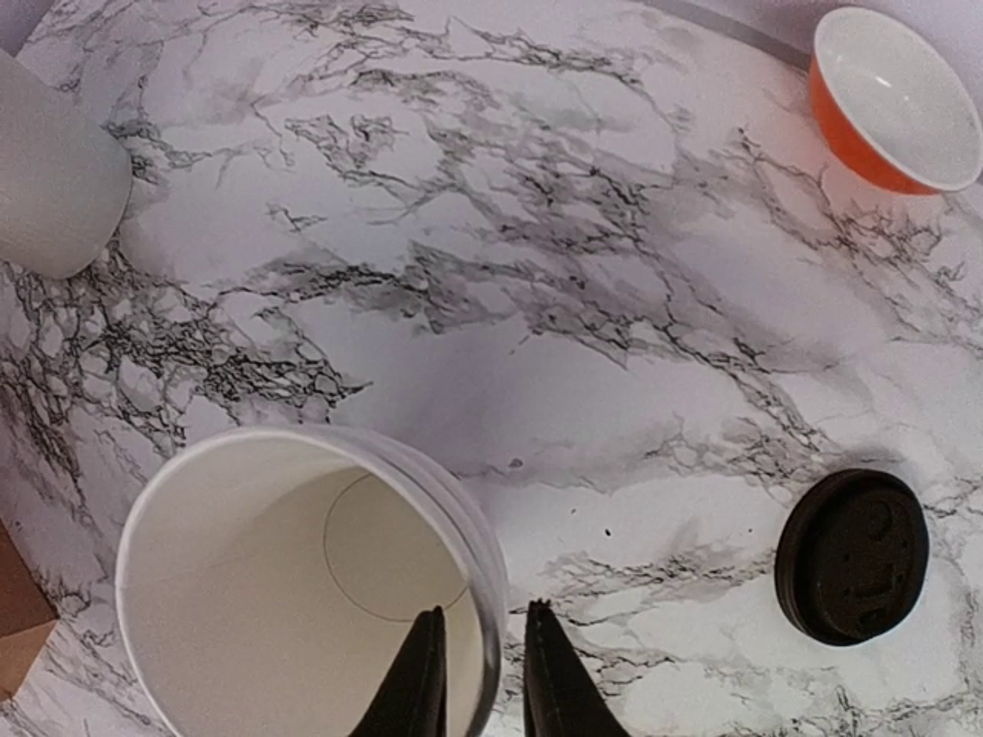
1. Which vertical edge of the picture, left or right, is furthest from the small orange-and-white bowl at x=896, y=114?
Left.
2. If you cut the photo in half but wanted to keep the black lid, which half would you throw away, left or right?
Left.
